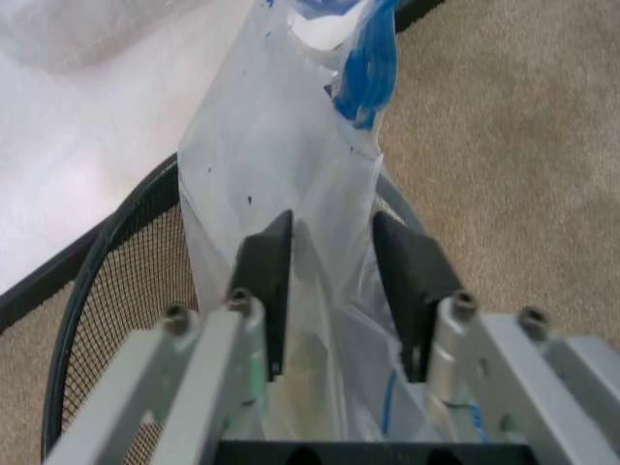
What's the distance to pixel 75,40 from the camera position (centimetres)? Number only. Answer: 26.2
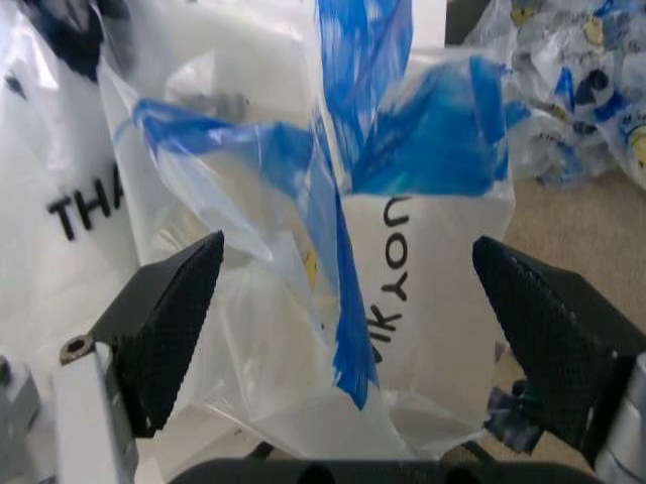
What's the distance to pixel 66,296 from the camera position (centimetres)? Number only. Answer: 25.3
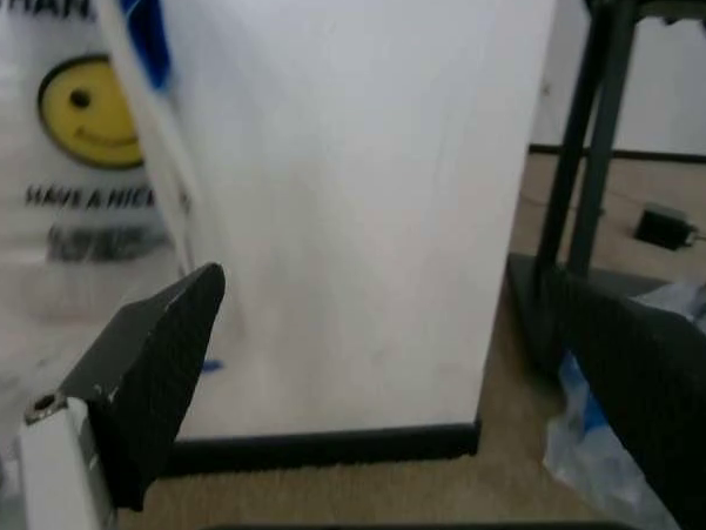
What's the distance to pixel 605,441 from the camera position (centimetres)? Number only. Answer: 59.9
